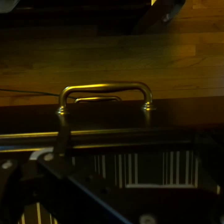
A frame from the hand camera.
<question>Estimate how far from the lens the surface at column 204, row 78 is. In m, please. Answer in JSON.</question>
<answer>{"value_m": 1.37}</answer>
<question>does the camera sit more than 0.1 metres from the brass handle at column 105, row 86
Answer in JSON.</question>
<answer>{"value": true}</answer>
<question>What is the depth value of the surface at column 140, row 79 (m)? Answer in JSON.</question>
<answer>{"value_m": 1.33}</answer>
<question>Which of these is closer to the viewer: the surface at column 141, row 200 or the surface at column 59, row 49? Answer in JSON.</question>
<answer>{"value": "surface at column 141, row 200"}</answer>
